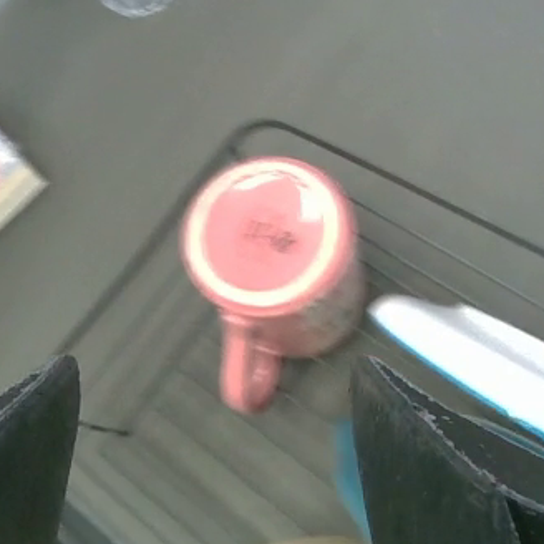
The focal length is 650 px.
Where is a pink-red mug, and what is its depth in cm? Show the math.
Location: (269, 229)
Opposite edges: (208, 298), (356, 256)
Size in the image = sqrt((356 - 208)^2 + (298 - 256)^2) = 154 px
Actual size: about 7.6 cm
Distance from the camera = focal length * actual size / size in the image = 650 * 7.6 / 154 = 32.1 cm
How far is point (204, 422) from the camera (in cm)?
44.4
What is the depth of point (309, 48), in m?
0.524
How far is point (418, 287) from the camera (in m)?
0.440
